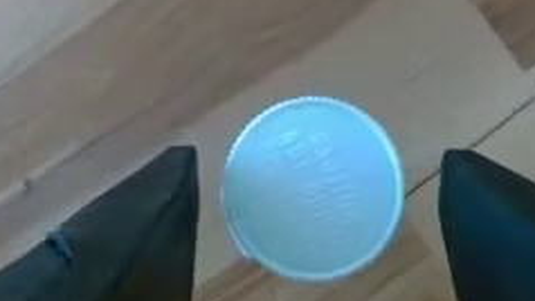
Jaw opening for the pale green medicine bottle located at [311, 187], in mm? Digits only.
27

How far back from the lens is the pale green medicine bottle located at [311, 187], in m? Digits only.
0.105

